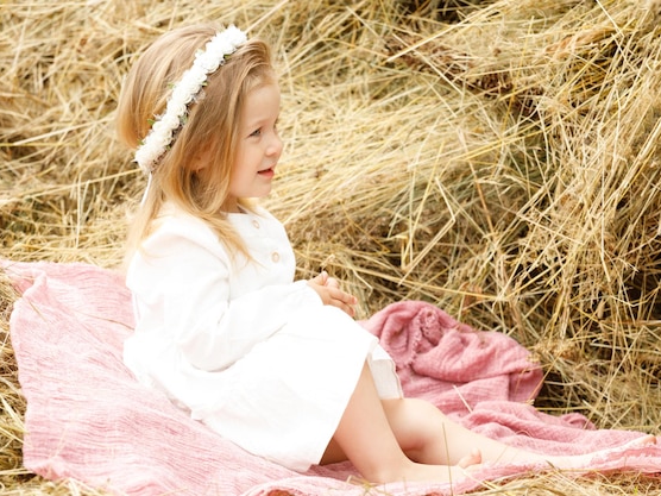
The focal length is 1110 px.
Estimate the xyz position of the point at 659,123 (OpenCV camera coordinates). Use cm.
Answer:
(80, -30, 271)

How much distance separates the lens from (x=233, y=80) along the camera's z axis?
7.98 ft

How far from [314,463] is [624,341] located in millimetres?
1017

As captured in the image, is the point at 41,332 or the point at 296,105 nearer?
the point at 41,332

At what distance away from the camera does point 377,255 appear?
3.24m

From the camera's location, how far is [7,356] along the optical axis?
7.98ft

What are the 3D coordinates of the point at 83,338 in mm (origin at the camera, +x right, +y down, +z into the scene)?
(-567, 208, 2569)

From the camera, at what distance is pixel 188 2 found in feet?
13.2

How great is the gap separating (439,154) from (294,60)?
0.88 meters

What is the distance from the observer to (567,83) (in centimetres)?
294

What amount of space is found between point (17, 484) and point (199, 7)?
2293 millimetres

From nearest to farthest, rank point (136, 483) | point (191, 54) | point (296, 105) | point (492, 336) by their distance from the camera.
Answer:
point (136, 483) < point (191, 54) < point (492, 336) < point (296, 105)

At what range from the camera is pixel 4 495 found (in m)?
2.02

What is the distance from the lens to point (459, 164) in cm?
320

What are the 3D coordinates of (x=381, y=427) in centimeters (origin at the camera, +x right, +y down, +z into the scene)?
(10, 37, 229)

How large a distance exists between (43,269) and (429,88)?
1319 millimetres

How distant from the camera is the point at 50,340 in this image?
248 centimetres

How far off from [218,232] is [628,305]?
1.09 m

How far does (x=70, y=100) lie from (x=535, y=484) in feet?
8.14

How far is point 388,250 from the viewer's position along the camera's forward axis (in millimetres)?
3256

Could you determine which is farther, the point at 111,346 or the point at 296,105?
the point at 296,105

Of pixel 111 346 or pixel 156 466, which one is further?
pixel 111 346

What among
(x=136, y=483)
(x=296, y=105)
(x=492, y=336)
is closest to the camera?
(x=136, y=483)
